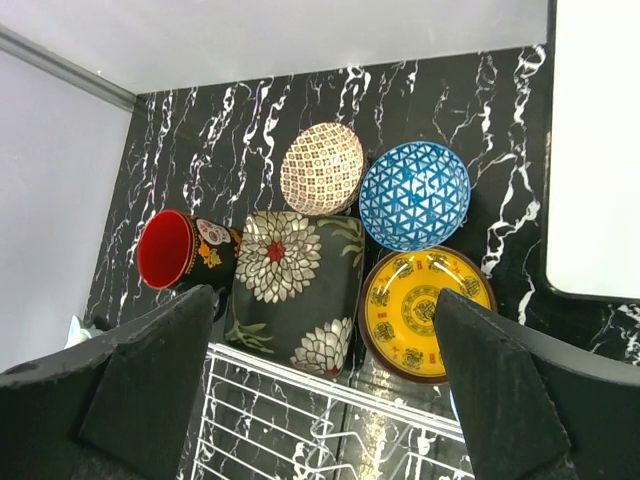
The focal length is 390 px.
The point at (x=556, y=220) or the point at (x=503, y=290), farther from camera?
point at (x=503, y=290)
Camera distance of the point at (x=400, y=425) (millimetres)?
428
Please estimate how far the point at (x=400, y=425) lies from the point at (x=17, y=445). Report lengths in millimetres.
427
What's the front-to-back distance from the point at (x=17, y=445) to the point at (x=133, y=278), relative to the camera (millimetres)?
646
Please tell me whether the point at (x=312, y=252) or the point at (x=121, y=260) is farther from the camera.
point at (x=121, y=260)
